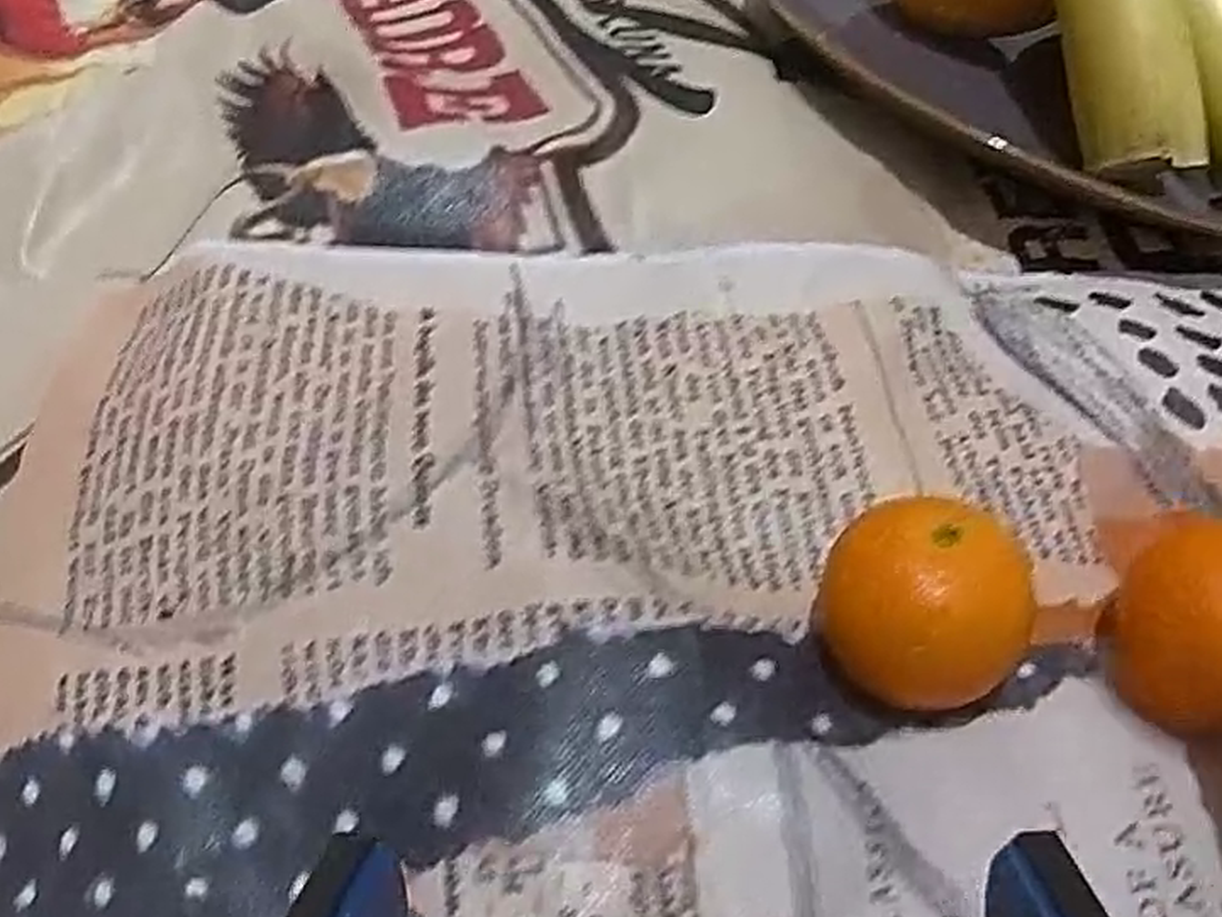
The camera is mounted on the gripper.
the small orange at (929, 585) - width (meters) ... 0.034
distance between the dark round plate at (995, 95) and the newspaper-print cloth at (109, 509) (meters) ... 0.248
